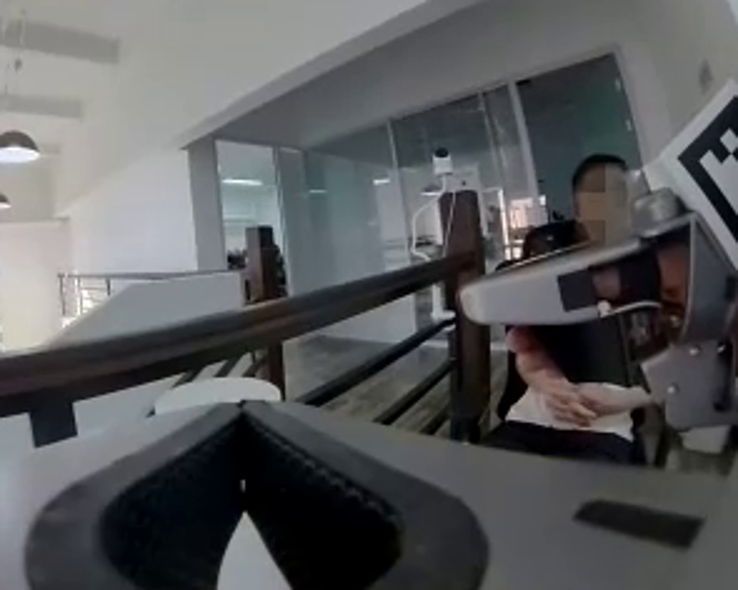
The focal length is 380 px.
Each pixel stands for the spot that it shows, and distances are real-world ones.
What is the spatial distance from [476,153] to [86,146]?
16.131 feet

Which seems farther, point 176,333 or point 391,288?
point 391,288

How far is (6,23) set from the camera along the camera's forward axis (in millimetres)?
1894

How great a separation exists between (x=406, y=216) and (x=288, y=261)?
4.672 ft

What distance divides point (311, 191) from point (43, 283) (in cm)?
455.1

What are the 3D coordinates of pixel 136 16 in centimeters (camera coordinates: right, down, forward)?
(-222.4, -286.9, 264.6)

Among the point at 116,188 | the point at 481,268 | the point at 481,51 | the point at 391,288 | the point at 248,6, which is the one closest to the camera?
the point at 391,288

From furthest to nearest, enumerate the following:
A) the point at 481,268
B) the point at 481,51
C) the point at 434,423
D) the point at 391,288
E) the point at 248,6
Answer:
1. the point at 481,51
2. the point at 248,6
3. the point at 481,268
4. the point at 434,423
5. the point at 391,288

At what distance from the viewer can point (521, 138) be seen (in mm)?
3226

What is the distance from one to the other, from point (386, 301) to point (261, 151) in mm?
3774

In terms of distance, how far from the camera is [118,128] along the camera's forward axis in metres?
3.256

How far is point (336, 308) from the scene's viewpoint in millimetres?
870

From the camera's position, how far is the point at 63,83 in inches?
125.45

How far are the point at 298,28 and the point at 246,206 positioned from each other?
8.463ft

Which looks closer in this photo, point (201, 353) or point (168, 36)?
point (201, 353)

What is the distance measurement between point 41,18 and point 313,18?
10.282 feet

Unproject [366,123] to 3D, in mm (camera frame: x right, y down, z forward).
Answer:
(49, -1788, 3802)

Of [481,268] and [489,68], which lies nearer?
[481,268]

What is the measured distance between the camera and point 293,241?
4.387 meters

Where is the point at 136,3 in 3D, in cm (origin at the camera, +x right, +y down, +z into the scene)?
(-210.1, -285.3, 246.1)

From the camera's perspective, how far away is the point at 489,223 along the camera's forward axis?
3.586 meters

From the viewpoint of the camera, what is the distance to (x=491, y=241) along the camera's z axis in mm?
3616

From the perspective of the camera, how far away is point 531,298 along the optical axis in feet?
0.676
